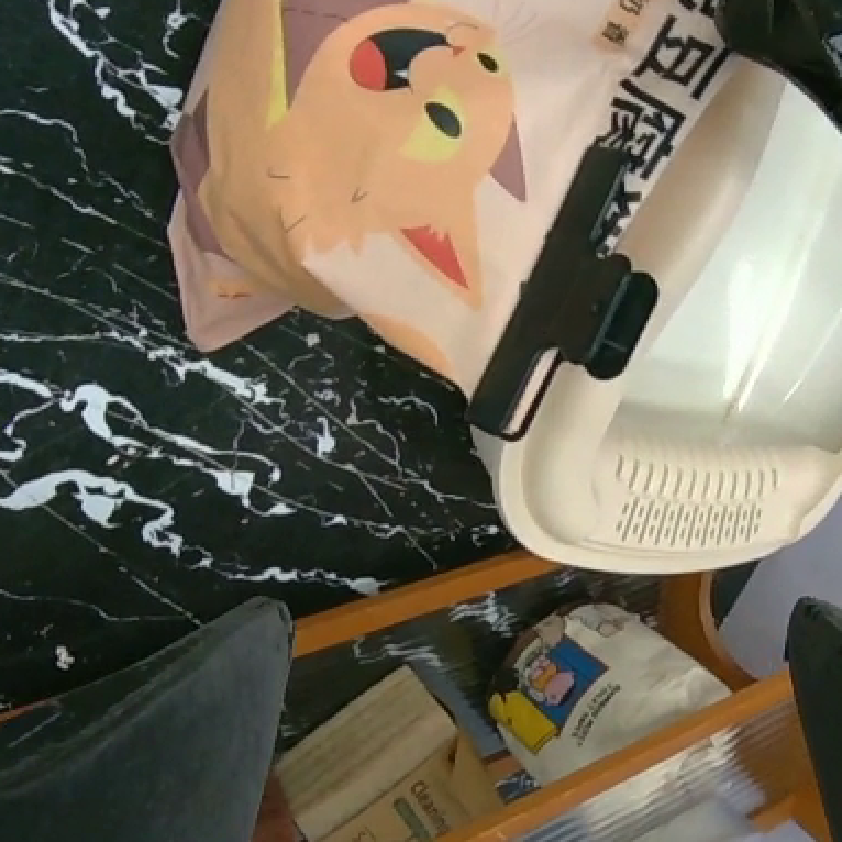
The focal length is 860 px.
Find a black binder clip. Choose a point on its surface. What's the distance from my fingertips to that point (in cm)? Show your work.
Where the fingertips would meet: pixel (541, 620), depth ≈ 14.9 cm
Black binder clip: pixel (583, 306), depth ≈ 27.1 cm
Ahead = object depth - fingertip depth = 27.1 - 14.9 = 12.2 cm
Right of the fingertips ≈ 1.2 cm
Down from the fingertips ≈ -8.3 cm
Straight-line distance = sqrt(ahead^2 + right^2 + down^2) = sqrt(12.2^2 + 1.2^2 + (-8.3)^2) = 14.8 cm
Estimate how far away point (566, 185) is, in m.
0.282
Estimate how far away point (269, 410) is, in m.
0.420
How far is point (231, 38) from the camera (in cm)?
28.5
